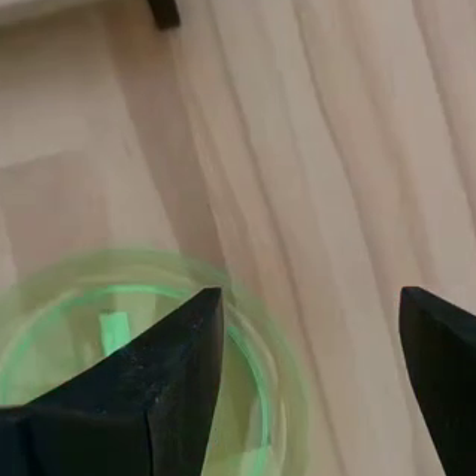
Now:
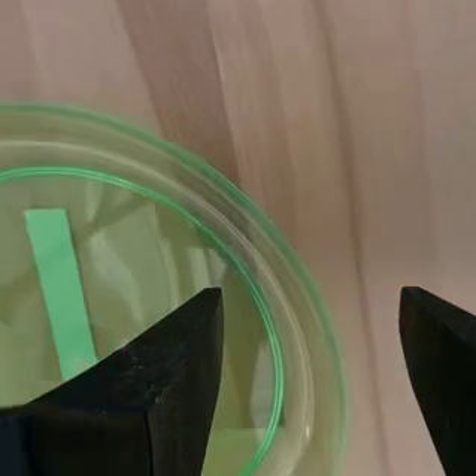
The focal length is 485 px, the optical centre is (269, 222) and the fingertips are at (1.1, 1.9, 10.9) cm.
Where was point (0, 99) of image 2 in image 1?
[87, 250]
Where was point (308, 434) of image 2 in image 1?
[287, 455]
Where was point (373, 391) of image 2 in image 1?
[330, 434]
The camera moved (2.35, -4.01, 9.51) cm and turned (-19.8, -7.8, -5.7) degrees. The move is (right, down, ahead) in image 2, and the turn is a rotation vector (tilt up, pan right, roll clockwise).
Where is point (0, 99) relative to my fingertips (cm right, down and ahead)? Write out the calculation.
In image 1: (87, 250)
Lens distortion: small
With the camera's turn undone = (87, 250) rotated by (19.8, 7.8, 5.7) degrees = (160, 65)
Disparity in x = 160 - 0 = 160 px
Pixels from centre = 160 - 269 = -109 px
Depth = (focal length × move right - pixels from centre × move ahead) / disparity = (485 × 2.35 - (-109) × 9.51) / 160 = (1139.75 - (-1036.59)) / 160 = 2176.34 / 160 = 13.6 cm
Right of the camera = (x - centre x) × depth / focal length = (0 - 269) × 13.6 / 485 = -7.5 cm
Down from the camera = (y - centre y) × depth / focal length = (99 - 222) × 13.6 / 485 = -3.4 cm
From the fingertips = (right, down, depth) - fingertips = (-7.5, -3.4, 13.6) - (1.1, 1.9, 10.9) = (-8.6, -5.3, 2.7) cm
Between the fingers? no
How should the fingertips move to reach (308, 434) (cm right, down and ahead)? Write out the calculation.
In image 1: (287, 455)
Lens distortion: small
With the camera's turn undone = (287, 455) rotated by (19.8, 7.8, 5.7) degrees = (336, 277)
Disparity in y = 277 - 434 = -157 px
Pixels from centre = 277 - 222 = 55 px
Depth = (focal length × move down - pixels from centre × move ahead) / disparity = (485 × (-4.01) - 55 × 9.51) / (-157) = (-1944.85 - 523.05) / (-157) = -2467.9 / (-157) = 15.7 cm
Right of the camera = (x - centre x) × depth / focal length = (308 - 269) × 15.7 / 485 = 1.3 cm
Down from the camera = (y - centre y) × depth / focal length = (434 - 222) × 15.7 / 485 = 6.9 cm
From the fingertips = (right, down, depth) - fingertips = (1.3, 6.9, 15.7) - (1.1, 1.9, 10.9) = (0.2, 5.0, 4.8) cm
Between the fingers? no
